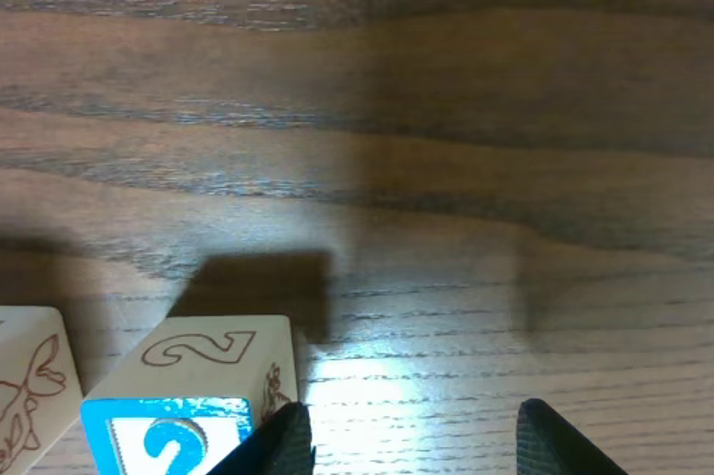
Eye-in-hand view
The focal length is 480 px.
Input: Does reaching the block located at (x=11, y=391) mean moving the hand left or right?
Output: left
